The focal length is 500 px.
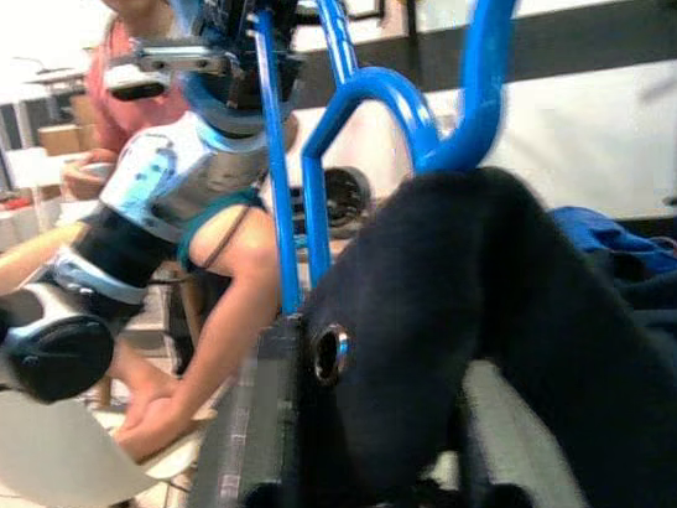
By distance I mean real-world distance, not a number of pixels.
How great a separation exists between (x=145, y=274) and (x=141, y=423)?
746 mm

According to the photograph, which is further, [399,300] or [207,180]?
[207,180]

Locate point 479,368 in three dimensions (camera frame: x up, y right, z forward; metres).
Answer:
(-0.019, 0.023, 0.083)

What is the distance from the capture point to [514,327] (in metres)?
0.086

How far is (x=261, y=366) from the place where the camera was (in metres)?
0.084

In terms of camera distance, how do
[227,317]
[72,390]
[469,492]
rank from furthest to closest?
1. [227,317]
2. [72,390]
3. [469,492]

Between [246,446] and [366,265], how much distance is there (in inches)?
1.28

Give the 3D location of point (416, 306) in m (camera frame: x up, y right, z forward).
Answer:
(-0.008, 0.011, 0.074)

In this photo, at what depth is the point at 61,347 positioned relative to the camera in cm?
31.0

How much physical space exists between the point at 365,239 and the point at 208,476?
4.2cm

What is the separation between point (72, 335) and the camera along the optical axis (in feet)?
1.025

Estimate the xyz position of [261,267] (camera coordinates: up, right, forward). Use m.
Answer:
(-0.024, -0.146, 0.937)

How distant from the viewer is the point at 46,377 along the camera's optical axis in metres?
0.310

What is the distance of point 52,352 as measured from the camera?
307mm

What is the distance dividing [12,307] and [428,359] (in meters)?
0.317

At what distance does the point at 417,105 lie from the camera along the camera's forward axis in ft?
0.316

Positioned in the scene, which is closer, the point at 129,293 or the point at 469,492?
the point at 469,492

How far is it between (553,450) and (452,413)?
0.015 metres

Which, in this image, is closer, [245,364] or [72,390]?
[245,364]

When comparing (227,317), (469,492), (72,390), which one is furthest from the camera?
(227,317)

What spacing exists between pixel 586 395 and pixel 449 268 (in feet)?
0.121

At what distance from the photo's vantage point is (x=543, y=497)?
0.064m

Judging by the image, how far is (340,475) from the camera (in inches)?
3.09
